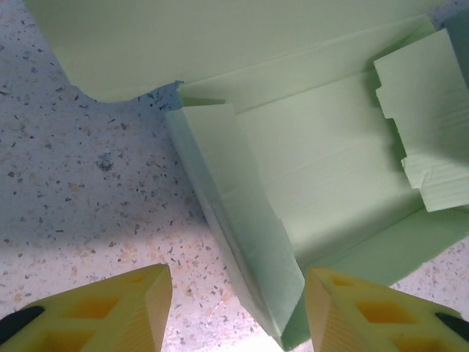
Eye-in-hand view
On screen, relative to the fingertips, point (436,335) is lower.
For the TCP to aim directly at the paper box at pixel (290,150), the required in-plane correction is 3 cm to the right and 1 cm up.
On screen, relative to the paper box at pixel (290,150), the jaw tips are lower.
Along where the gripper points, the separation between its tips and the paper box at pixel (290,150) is 9 cm.
